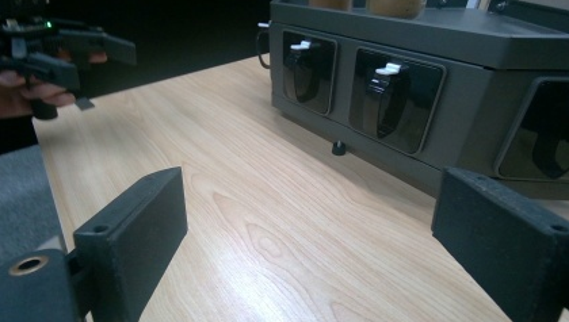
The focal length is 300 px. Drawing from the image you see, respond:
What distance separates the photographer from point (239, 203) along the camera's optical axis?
26.7cm

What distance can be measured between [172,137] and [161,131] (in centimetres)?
2.6

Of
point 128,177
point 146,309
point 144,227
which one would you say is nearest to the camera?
point 144,227

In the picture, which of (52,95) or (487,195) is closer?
(487,195)

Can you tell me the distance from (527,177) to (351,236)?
161 mm

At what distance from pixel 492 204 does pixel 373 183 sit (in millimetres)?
214

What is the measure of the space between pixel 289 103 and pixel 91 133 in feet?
0.902

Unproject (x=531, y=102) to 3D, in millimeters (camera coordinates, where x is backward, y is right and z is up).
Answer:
(-217, 183, 44)

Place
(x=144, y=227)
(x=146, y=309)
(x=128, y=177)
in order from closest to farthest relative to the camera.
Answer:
(x=144, y=227), (x=146, y=309), (x=128, y=177)

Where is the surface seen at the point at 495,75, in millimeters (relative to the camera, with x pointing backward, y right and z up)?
(-209, 151, 62)

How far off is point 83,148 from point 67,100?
0.062 m

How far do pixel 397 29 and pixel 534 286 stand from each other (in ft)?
0.789

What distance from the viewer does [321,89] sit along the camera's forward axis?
1.103 ft

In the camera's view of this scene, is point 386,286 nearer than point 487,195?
No

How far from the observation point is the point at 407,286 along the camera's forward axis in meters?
0.194

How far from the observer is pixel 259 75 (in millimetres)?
576

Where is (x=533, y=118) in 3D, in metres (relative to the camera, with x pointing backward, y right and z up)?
(-0.223, 0.189, 0.033)

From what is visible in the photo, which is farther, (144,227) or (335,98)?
(335,98)

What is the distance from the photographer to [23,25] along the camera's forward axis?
0.294m

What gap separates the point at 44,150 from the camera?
1.207ft

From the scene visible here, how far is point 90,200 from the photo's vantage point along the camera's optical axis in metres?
0.282

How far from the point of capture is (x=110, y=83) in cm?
56.0

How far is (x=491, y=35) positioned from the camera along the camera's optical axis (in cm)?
20.3
